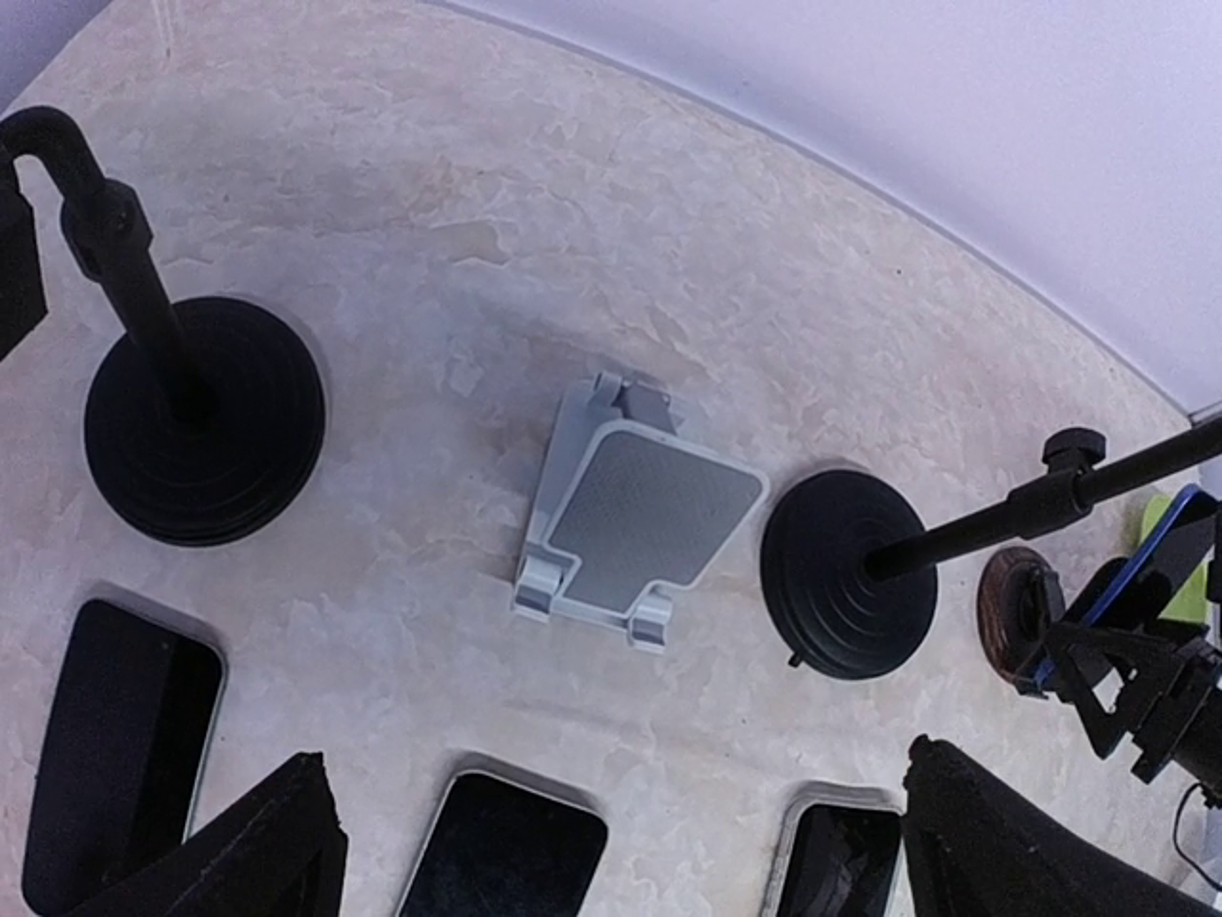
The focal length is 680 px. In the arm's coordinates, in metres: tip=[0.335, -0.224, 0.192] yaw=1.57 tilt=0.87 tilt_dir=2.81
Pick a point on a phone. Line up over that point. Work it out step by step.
Phone: pixel (510, 851)
Going straight down, the gripper lands at: (460, 734)
Offset right in the picture ≈ 0.018 m
Offset up in the picture ≈ -0.049 m
Picture right, in the arm's axes = (cos(yaw), sin(yaw)) = (cos(1.57), sin(1.57)) = (0.001, 1.000)
Picture up, in the arm's axes = (-sin(yaw), cos(yaw)) = (-1.000, 0.001)
Move = offset right · picture right + offset up · picture up = 0.018 · (0.001, 1.000) + (-0.049) · (-1.000, 0.001) = (0.049, 0.018) m
Goal = tip + move = (0.335, -0.224) + (0.049, 0.018) = (0.384, -0.206) m
Distance to move = √(0.049² + 0.018²) = 0.052 m
Already lined up (within 0.02 m)? 0.052 ≥ 0.02, so no
